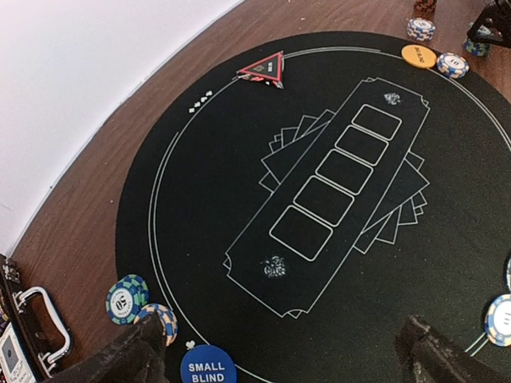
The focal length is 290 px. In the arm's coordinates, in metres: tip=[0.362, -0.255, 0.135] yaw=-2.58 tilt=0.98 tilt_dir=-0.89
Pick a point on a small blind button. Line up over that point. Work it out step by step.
Small blind button: pixel (207, 369)
Going straight down, the gripper lands at: (309, 339)
Gap right in the picture ~ -0.080 m
Gap up in the picture ~ -0.028 m
Picture right, in the arm's axes = (cos(yaw), sin(yaw)) = (cos(-2.58), sin(-2.58)) = (-0.846, -0.533)
Picture up, in the arm's axes = (-sin(yaw), cos(yaw)) = (0.533, -0.846)
Move = gap right * picture right + gap up * picture up = -0.080 * (-0.846, -0.533) + (-0.028) * (0.533, -0.846) = (0.053, 0.066) m
Target = tip + move = (0.362, -0.255) + (0.053, 0.066) = (0.415, -0.189) m
Length of the move = sqrt(0.053**2 + 0.066**2) = 0.085 m
Lined up before moving (within 0.02 m)? 0.085 >= 0.02, so no
